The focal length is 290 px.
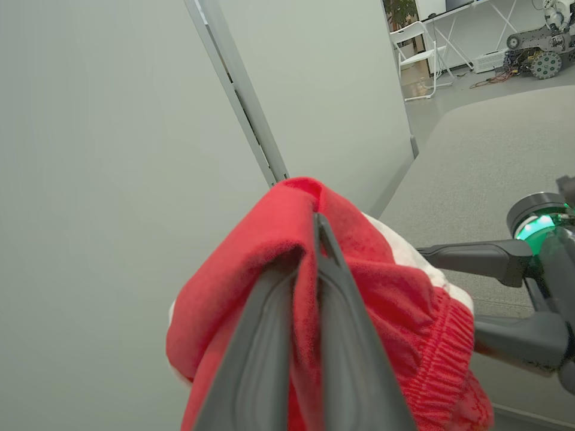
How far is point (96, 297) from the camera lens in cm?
46.1

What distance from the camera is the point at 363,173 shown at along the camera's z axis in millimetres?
1104

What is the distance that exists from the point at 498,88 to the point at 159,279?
3148mm

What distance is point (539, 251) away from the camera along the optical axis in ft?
0.582

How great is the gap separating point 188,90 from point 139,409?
1.958 feet

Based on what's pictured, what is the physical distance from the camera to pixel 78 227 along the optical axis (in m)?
0.441

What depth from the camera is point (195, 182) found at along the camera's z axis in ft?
1.935

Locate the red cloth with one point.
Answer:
[391, 281]

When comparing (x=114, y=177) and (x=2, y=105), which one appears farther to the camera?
(x=114, y=177)

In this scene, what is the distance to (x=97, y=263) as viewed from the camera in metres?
0.462

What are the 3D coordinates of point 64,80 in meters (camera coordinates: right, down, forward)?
(-0.328, -0.199, 0.418)

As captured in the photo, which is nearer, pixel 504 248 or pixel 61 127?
pixel 504 248

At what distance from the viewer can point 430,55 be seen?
3.248m

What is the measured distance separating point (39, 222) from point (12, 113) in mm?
150

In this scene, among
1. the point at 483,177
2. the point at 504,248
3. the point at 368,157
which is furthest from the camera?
the point at 368,157

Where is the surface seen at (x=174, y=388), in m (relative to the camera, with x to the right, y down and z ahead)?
(-0.212, 0.327, 0.554)

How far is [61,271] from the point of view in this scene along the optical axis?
426 millimetres

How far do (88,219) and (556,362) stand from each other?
545 millimetres
